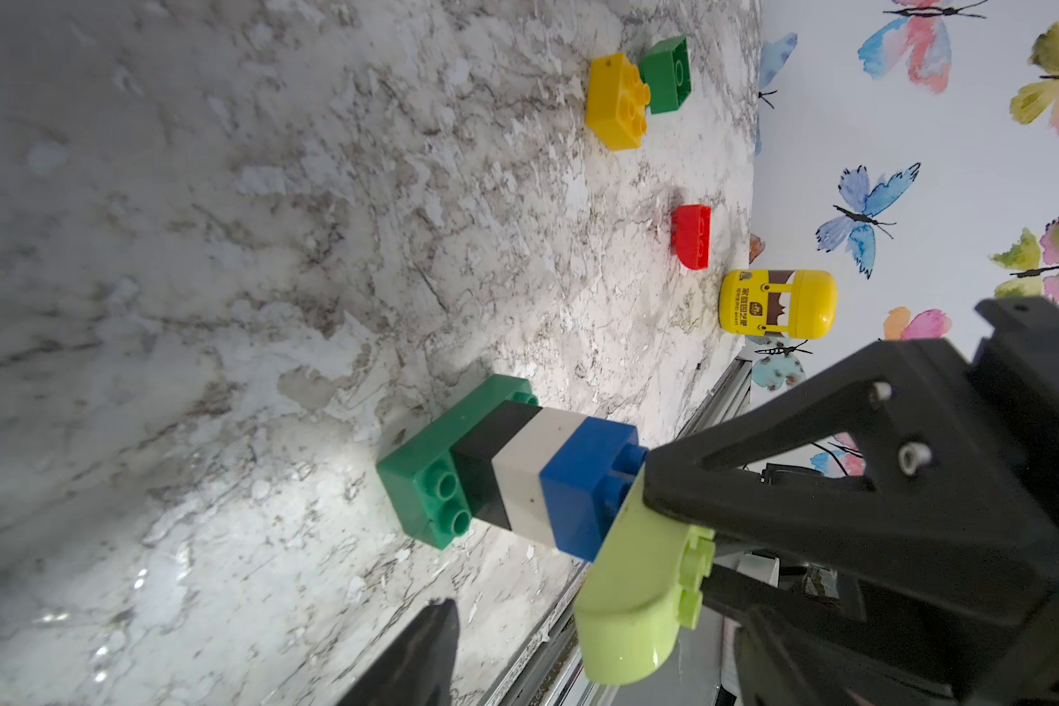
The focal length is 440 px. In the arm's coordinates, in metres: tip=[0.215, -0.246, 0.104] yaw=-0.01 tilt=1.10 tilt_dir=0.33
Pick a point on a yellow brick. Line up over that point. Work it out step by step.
Yellow brick: at (619, 95)
Spot straight below the gripper: (594, 622)
Offset right in the picture ≈ 0.143 m
Offset up in the picture ≈ 0.160 m
Picture right, in the arm's axes = (cos(yaw), sin(yaw)) = (cos(-0.01), sin(-0.01)) = (1.000, -0.010)
Picture up, in the arm's axes = (-sin(yaw), cos(yaw)) = (0.010, 1.000)
Move = offset right * picture right + offset up * picture up = 0.143 * (1.000, -0.010) + 0.160 * (0.010, 1.000) = (0.145, 0.159) m
New position = tip + move = (0.215, -0.246) + (0.145, 0.159) = (0.360, -0.087) m
Distance to move = sqrt(0.145^2 + 0.159^2) = 0.215 m
Lined up already (within 0.02 m)? 0.215 >= 0.02, so no
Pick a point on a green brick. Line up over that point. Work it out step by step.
Green brick: at (663, 65)
Spot straight below the gripper: (594, 622)
Offset right in the picture ≈ 0.202 m
Offset up in the picture ≈ 0.196 m
Picture right, in the arm's axes = (cos(yaw), sin(yaw)) = (cos(-0.01), sin(-0.01)) = (1.000, -0.010)
Picture up, in the arm's axes = (-sin(yaw), cos(yaw)) = (0.010, 1.000)
Move = offset right * picture right + offset up * picture up = 0.202 * (1.000, -0.010) + 0.196 * (0.010, 1.000) = (0.204, 0.194) m
New position = tip + move = (0.215, -0.246) + (0.204, 0.194) = (0.419, -0.052) m
Distance to move = sqrt(0.204^2 + 0.194^2) = 0.282 m
Lined up already (within 0.02 m)? 0.282 >= 0.02, so no
